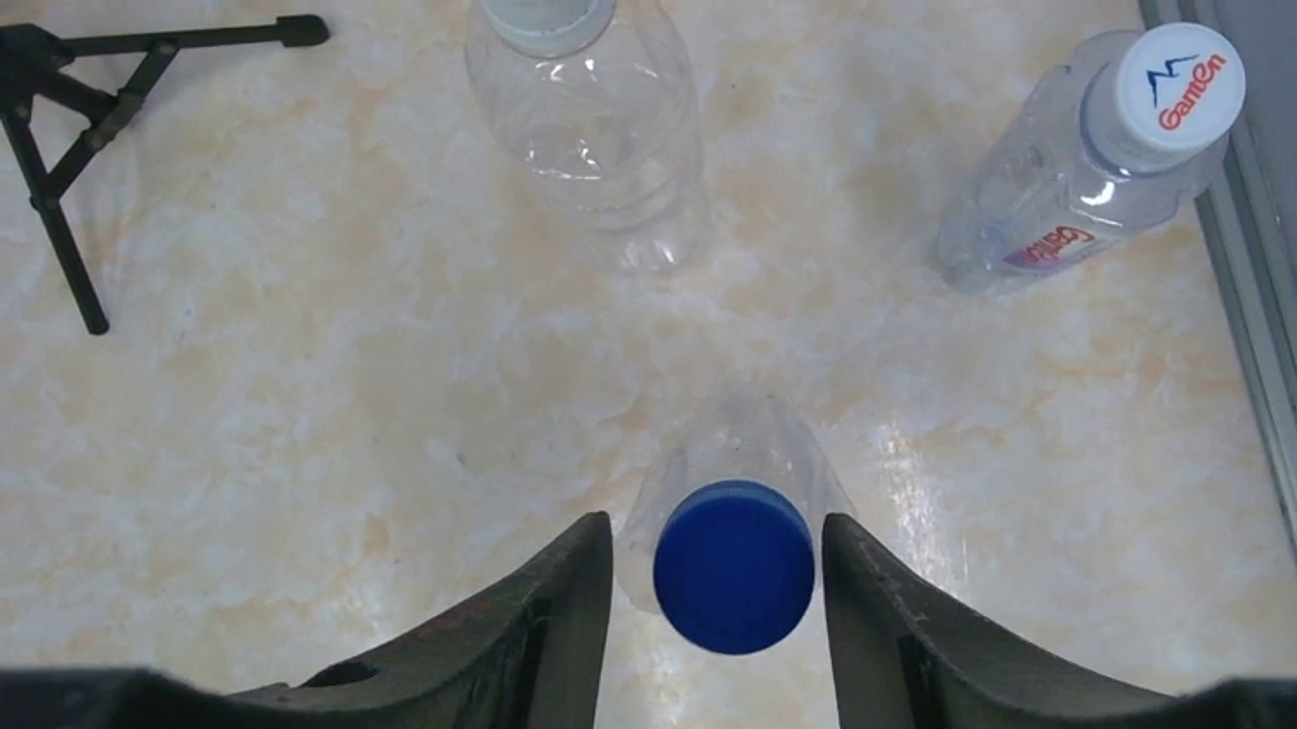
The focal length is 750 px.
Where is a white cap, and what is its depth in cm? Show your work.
Position in the image: (1167, 96)
Edge pixels: (1126, 56), (1211, 145)
Apparent size = sqrt((1211 - 1126)**2 + (145 - 56)**2) = 123 px
Physical size ~ 3.0 cm
Depth = focal length * physical size / apparent size = 750 * 3.0 / 123 = 18.3 cm
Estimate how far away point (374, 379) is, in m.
0.371
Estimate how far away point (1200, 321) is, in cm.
36.0
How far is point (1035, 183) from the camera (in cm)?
22.3
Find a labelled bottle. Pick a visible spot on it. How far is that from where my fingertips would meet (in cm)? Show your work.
Where the fingertips would meet: at (716, 525), depth ~ 14.9 cm
Labelled bottle: at (1106, 155), depth ~ 19.4 cm
Ahead = object depth - fingertip depth = 19.4 - 14.9 = 4.5 cm
Right of the fingertips ~ 10.1 cm
Down from the fingertips ~ -9.0 cm
Total distance = sqrt(ahead**2 + right**2 + down**2) = sqrt(4.5**2 + 10.1**2 + (-9.0)**2) = 14.3 cm
